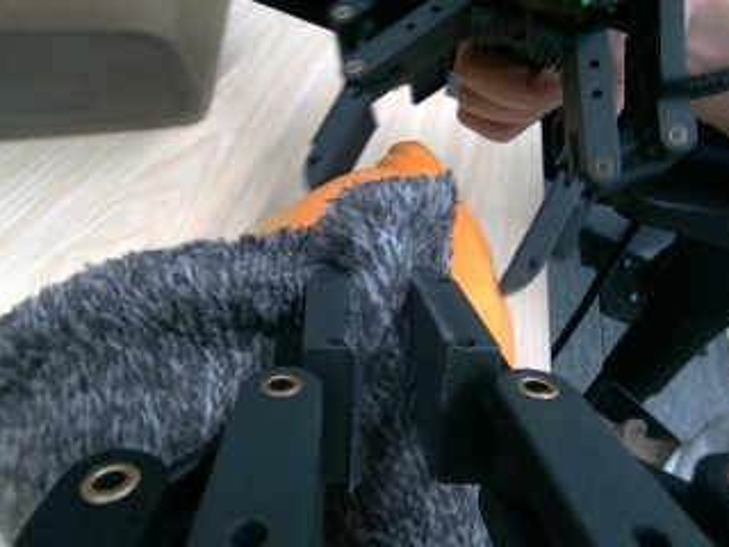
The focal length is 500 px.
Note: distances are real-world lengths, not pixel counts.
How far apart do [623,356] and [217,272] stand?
52.2cm

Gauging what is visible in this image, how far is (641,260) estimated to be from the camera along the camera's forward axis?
1.557m

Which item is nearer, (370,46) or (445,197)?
(445,197)

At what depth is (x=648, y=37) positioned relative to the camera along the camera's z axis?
156 mm

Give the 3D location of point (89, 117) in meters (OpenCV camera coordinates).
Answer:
(-0.162, -0.092, 0.280)

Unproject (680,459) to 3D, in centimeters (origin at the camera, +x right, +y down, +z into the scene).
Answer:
(21.9, 12.9, 35.6)

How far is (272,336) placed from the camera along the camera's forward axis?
0.101 metres

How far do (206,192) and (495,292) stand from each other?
0.651ft

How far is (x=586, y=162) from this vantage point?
15.0cm

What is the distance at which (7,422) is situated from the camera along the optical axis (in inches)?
3.47

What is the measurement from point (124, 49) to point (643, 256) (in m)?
1.634

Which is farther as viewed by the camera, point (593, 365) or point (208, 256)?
point (593, 365)

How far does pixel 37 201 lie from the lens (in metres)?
0.247

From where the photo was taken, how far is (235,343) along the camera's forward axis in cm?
9.9

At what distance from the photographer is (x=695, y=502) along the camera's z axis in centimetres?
5.8

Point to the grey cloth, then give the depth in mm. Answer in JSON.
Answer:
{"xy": [377, 343], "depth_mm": 95}

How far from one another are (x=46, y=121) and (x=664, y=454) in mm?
492

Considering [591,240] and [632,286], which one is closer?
[632,286]
